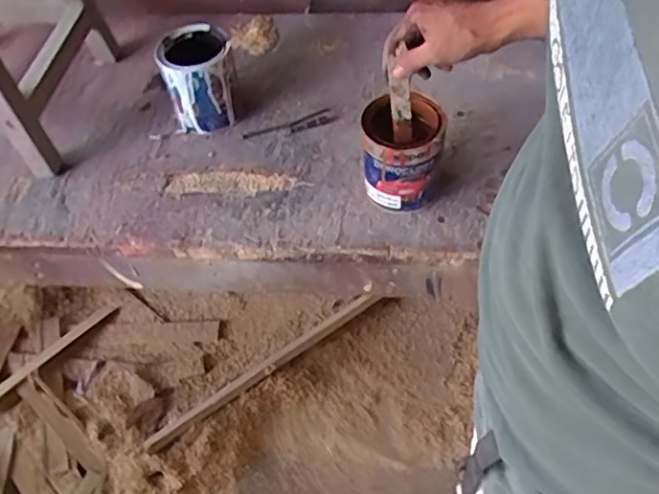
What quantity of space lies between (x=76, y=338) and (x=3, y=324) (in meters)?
0.309

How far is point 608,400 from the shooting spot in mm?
313

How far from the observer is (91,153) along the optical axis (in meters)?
1.021

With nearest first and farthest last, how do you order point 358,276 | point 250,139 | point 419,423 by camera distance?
point 358,276, point 250,139, point 419,423

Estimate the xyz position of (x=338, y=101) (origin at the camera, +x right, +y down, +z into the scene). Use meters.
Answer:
(0.015, -0.240, 1.015)

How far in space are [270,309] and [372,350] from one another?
0.308m

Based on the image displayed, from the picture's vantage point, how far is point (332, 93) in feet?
3.373

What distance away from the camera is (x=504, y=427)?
45.4cm

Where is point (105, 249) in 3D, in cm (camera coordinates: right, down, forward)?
(-32.2, 0.3, 88.3)

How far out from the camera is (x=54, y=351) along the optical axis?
167.8 centimetres

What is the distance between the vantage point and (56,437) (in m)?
1.491

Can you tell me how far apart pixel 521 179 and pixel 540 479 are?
0.206m

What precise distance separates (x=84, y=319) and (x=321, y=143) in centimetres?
111.8

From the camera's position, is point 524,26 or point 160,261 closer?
point 524,26

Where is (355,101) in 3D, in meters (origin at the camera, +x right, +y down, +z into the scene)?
(0.044, -0.241, 1.019)

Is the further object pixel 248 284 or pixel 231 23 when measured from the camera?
pixel 231 23

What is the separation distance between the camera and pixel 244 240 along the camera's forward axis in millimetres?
857

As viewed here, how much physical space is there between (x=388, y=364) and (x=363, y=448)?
224 mm

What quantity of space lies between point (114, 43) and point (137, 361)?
87.8 cm

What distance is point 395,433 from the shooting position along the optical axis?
1.473 metres

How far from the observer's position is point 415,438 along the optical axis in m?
1.455

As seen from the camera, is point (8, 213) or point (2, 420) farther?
point (2, 420)

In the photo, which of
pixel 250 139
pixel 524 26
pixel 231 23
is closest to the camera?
pixel 524 26
